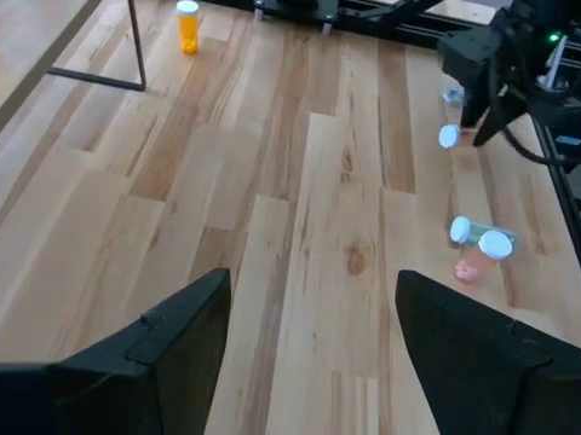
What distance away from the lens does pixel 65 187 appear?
0.384 meters

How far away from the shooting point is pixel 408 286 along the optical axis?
100mm

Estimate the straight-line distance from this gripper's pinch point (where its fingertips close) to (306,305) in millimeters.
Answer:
253

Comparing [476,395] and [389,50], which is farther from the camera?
[389,50]

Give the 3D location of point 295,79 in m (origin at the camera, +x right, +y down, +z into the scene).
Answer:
(0.007, -0.186, 0.528)

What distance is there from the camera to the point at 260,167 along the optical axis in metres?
0.436

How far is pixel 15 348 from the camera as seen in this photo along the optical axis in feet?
0.982

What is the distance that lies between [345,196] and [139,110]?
258 mm

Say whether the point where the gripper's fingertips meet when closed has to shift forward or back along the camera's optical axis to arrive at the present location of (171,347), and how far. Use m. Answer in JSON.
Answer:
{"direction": "back", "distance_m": 0.047}

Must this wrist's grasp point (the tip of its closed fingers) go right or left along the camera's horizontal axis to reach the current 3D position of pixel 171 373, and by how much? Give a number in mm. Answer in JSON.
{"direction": "left", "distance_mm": 28}

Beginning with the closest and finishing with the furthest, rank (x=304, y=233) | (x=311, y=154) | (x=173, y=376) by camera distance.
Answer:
(x=173, y=376) < (x=304, y=233) < (x=311, y=154)

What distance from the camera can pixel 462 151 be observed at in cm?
49.7

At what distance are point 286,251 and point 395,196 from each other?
0.146 m

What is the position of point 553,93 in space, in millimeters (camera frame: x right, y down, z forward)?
(257, -121, 384)

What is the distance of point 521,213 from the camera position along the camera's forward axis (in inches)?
17.88

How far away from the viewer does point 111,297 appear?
0.333 m

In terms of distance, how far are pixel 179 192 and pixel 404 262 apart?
0.239 metres

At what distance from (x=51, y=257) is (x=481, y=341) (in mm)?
368

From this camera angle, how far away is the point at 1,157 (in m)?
0.392

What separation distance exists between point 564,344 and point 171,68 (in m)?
0.527

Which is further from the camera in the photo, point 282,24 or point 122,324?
point 282,24

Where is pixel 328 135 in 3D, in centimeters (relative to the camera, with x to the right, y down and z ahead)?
(4.6, -9.9, 47.7)

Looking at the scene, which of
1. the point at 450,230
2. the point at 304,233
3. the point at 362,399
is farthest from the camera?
the point at 450,230

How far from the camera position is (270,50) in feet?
1.816

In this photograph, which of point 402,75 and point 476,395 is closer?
point 476,395

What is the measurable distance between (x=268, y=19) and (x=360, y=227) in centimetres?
37.6

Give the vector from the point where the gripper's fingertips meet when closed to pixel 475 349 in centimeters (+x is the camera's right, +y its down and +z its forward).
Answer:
(2.5, 0.5, -3.7)
